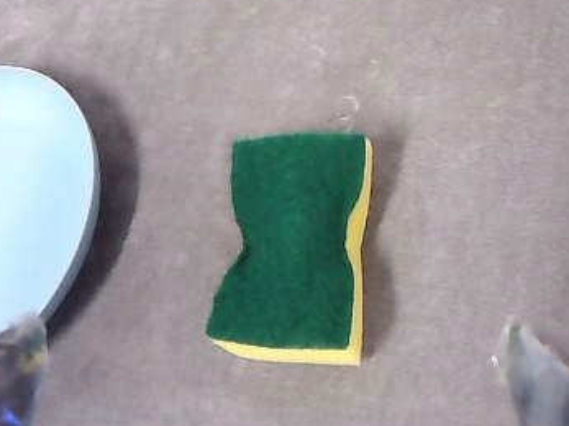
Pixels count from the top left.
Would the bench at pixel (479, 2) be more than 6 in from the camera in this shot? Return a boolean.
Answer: true
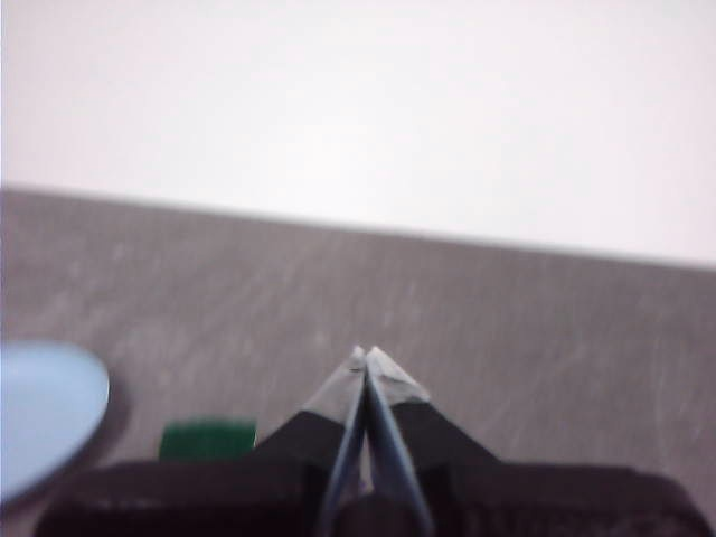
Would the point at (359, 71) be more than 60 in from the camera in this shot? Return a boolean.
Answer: false
